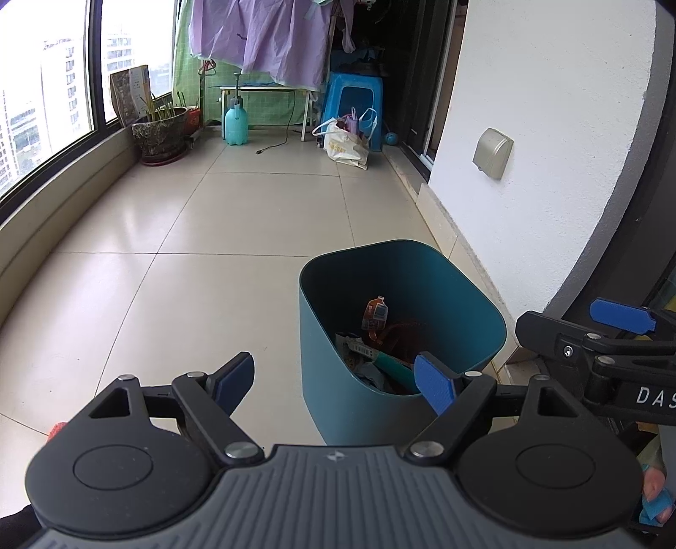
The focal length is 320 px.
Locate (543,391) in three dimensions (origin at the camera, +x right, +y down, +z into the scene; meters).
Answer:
(0.066, 0.032, 0.083)

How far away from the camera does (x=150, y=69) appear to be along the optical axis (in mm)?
1329

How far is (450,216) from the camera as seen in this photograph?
39.94 inches

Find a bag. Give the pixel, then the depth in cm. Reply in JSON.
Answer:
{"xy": [344, 143], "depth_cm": 141.3}

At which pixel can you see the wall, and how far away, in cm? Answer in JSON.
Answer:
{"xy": [549, 168], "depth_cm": 50.6}

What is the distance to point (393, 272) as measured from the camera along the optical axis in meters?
0.52

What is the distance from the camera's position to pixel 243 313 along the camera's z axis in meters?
0.74

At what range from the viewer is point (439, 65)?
47.79 inches

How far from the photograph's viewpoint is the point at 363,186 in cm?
134.4

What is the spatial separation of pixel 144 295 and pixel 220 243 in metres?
0.29

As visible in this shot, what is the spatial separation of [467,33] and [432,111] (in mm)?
707

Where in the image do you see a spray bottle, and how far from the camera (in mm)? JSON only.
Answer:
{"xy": [235, 123], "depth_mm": 1479}

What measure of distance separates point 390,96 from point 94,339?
1.86m

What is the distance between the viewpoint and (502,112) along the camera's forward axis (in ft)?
2.08

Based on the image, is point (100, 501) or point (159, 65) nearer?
point (100, 501)

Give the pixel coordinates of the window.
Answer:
(42,105)

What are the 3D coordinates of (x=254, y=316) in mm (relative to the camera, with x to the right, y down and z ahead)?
(-193, 57, 735)

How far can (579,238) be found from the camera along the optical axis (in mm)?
442

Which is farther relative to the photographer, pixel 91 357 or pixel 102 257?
pixel 102 257

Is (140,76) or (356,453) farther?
(140,76)

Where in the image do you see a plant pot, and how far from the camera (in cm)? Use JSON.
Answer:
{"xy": [159, 133], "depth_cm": 120.8}

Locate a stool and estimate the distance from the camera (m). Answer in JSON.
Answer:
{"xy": [352, 97], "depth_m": 1.480}

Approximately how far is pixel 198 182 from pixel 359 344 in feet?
3.61
